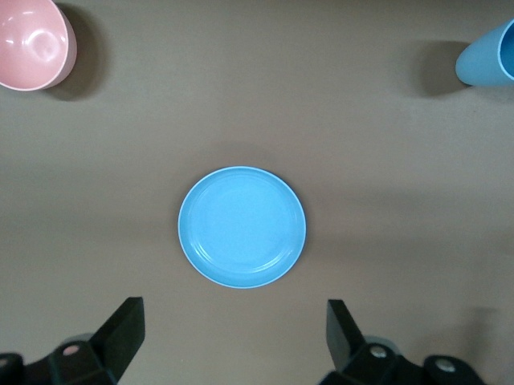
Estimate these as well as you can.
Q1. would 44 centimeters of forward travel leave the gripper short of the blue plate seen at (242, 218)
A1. no

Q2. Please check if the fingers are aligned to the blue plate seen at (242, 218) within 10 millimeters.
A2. no

